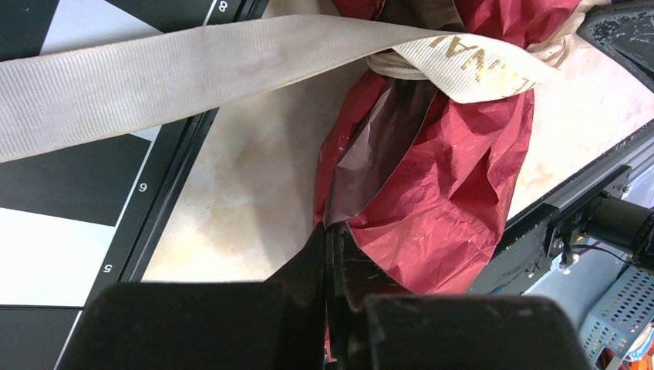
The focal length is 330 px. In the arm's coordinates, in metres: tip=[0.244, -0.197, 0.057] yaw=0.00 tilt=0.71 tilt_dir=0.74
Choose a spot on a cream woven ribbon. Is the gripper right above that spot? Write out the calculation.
Cream woven ribbon: pixel (92, 94)
Spot straight below the gripper: (288, 192)
Offset right in the picture ≈ -0.075 m
Offset up in the picture ≈ 0.062 m
Picture right, in the arm's axes = (cos(yaw), sin(yaw)) = (cos(0.00), sin(0.00)) = (1.000, 0.000)
Picture up, in the arm's axes = (-sin(yaw), cos(yaw)) = (0.000, 1.000)
Move = offset right × picture right + offset up × picture up = -0.075 × (1.000, 0.000) + 0.062 × (0.000, 1.000) = (-0.075, 0.062) m
Target = tip + move = (0.244, -0.197) + (-0.075, 0.062) = (0.169, -0.135) m
Length of the move = √((-0.075)² + 0.062²) = 0.097 m
Lined up (within 0.02 m)? 0.097 ≥ 0.02, so no
